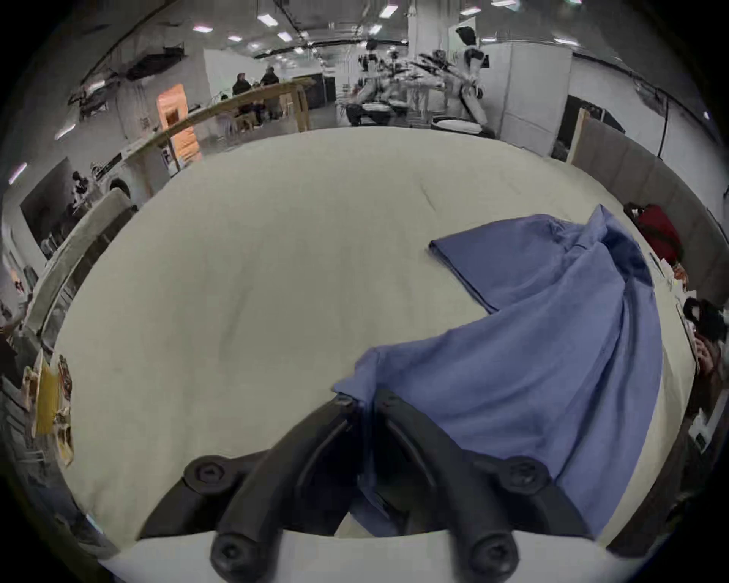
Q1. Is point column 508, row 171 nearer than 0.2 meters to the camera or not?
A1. no

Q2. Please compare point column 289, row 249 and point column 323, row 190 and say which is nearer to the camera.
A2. Point column 289, row 249 is closer to the camera.

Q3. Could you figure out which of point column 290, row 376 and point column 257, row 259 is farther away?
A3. Point column 257, row 259, I'd say.

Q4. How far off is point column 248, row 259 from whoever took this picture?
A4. It's about 0.211 meters away.

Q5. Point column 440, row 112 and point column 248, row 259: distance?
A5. The distance is about 5.059 meters.

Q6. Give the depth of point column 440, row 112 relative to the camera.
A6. Point column 440, row 112 sits about 3.261 meters away.

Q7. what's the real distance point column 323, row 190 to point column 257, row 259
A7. It comes to 0.158 meters.

